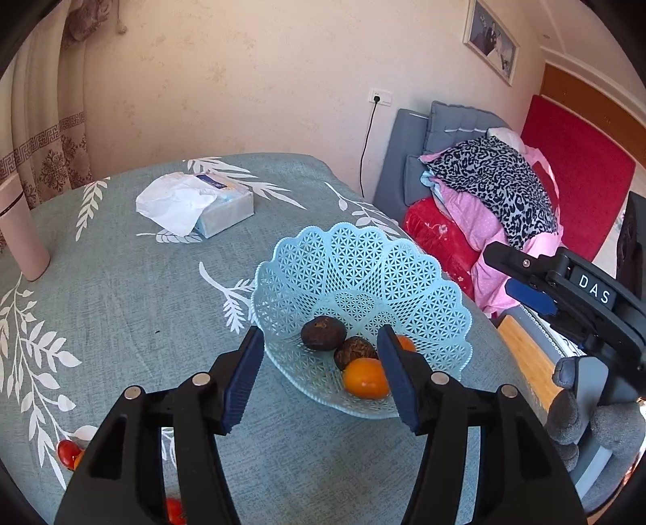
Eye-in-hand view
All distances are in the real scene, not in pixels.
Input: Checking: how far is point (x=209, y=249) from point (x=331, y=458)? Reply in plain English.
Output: The distance is about 27.3 cm.
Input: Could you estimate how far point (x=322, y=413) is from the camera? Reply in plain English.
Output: It's roughly 18.6 cm from the lens.
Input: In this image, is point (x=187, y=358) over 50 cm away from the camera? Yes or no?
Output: no
